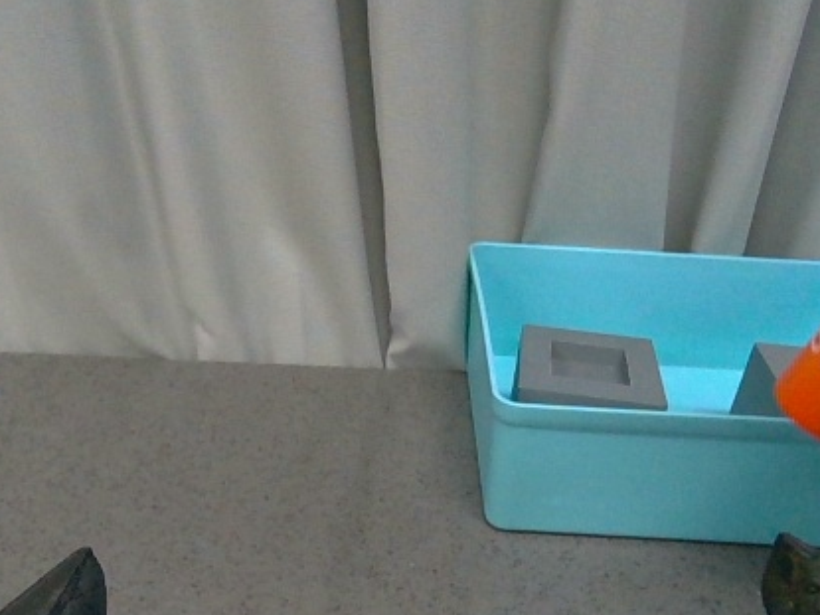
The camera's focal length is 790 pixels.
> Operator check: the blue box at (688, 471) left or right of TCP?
Right
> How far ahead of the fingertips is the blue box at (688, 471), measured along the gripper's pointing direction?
0.307m
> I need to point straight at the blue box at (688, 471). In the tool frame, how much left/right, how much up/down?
0.189m to the right, 0.188m down
